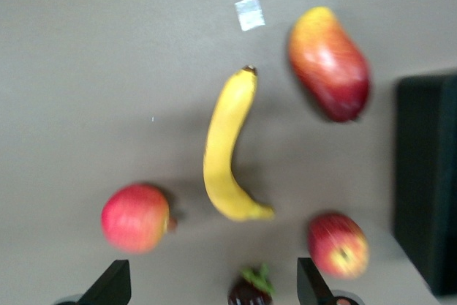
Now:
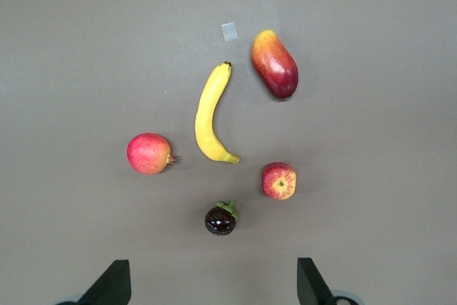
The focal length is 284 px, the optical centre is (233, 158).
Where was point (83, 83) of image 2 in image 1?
[25, 114]
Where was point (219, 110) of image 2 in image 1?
[240, 141]
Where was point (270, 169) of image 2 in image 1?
[325, 232]
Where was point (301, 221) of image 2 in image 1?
[363, 284]
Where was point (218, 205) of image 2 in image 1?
[245, 275]
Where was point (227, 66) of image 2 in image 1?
[249, 74]
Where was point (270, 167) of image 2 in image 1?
[323, 227]
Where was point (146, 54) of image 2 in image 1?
[116, 61]
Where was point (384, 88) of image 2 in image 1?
out of view
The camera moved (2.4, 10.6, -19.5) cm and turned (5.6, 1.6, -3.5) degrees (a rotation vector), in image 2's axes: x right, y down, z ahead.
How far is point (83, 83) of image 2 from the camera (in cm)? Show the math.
Same point in image 1: (25, 114)
Lens distortion: small
With the camera's turn undone = (25, 114) rotated by (-5.6, -1.6, 3.5) degrees = (18, 129)
Disparity in x = 18 - 83 = -65 px
Pixels from centre = 18 - 233 = -215 px
Depth = (focal length * move right - pixels from centre * move ahead) / disparity = (284 * 2.4 - (-215) * (-19.5)) / (-65) = (681.6 - 4192.5) / (-65) = -3510.9 / (-65) = 54.0 cm
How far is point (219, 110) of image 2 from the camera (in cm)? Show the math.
Same point in image 1: (240, 141)
Lens distortion: small
With the camera's turn undone = (240, 141) rotated by (-5.6, -1.6, 3.5) degrees = (232, 169)
Disparity in y = 169 - 110 = 59 px
Pixels from centre = 169 - 158 = 11 px
Depth = (focal length * move down - pixels from centre * move ahead) / disparity = (284 * 10.6 - 11 * (-19.5)) / 59 = (3010.4 - (-214.5)) / 59 = 3224.9 / 59 = 54.7 cm
